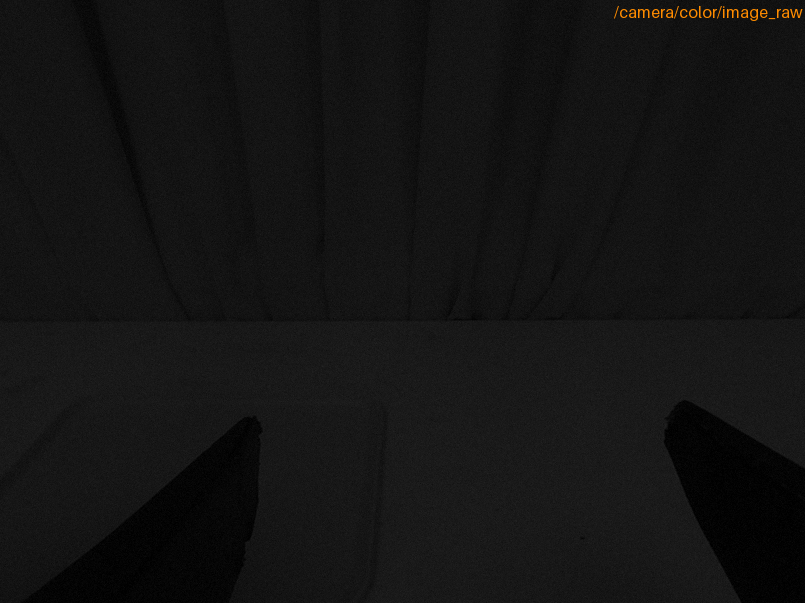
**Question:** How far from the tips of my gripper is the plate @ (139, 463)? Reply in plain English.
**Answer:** The separation between the fingertips and the plate @ (139, 463) measures 41.1 centimeters.

